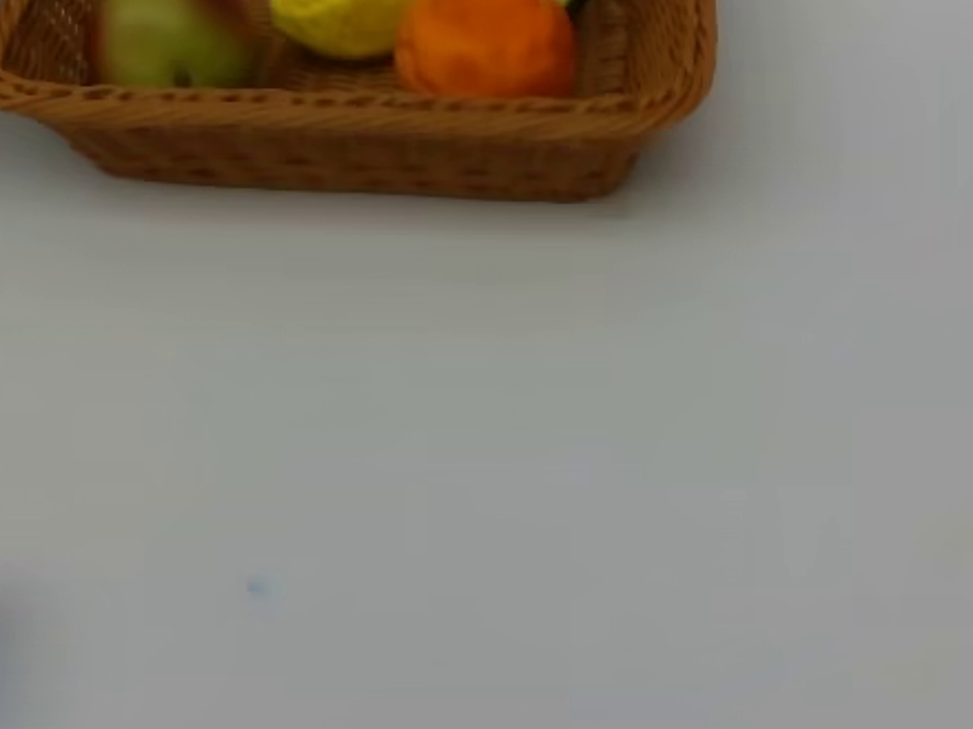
How far does the TCP still need to travel forward to reach the level of the orange-tan basket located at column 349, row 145?
Answer:
16.3 inches.
Which way should the end effector shift to line up with the orange-tan basket, left or right?
Answer:
Should be left.
